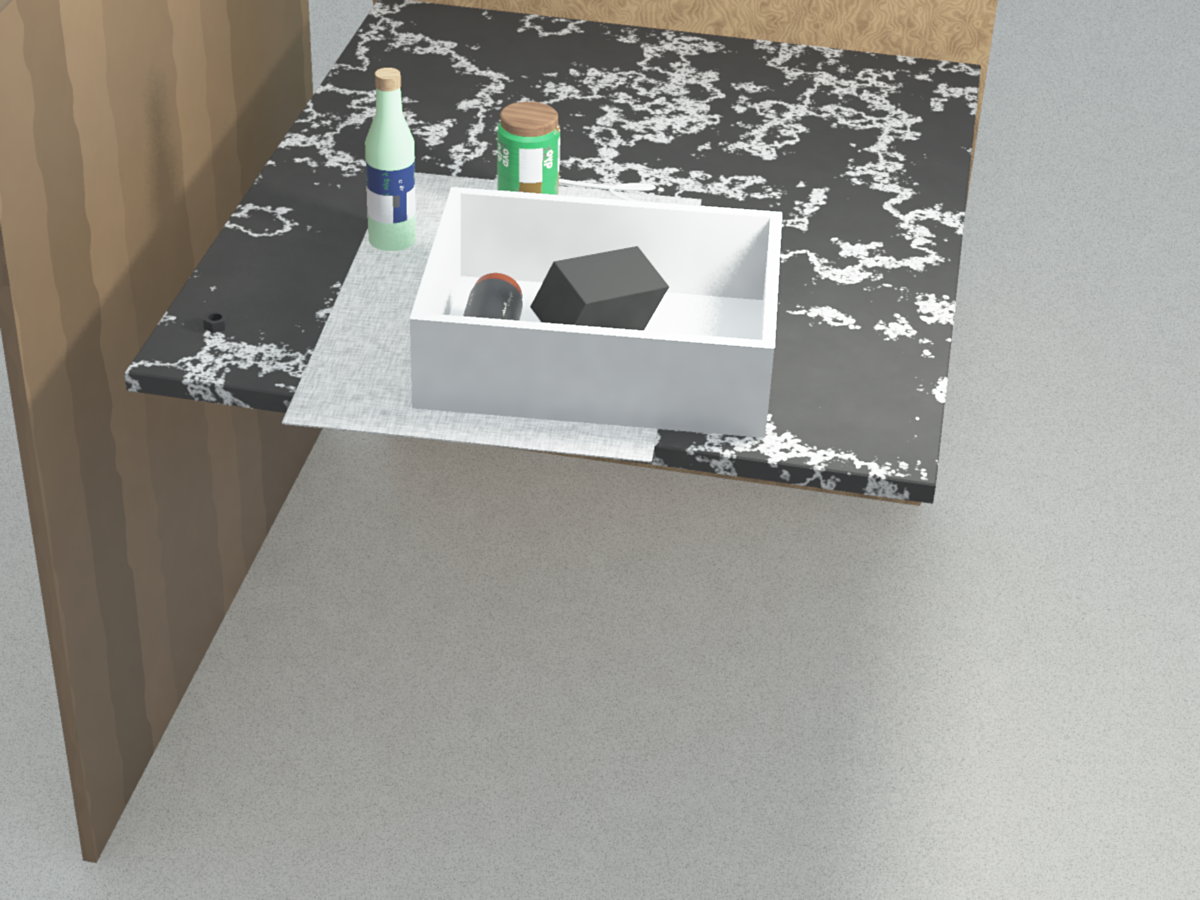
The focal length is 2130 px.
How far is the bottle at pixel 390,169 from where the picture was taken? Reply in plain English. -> 262 cm, roughly.
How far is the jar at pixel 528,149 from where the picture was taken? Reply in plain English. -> 268 cm, roughly.
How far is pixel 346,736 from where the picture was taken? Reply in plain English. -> 317 cm, roughly.
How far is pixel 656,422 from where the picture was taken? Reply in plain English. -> 239 cm, roughly.
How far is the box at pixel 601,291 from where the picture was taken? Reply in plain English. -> 244 cm, roughly.
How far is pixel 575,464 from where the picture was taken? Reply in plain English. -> 374 cm, roughly.
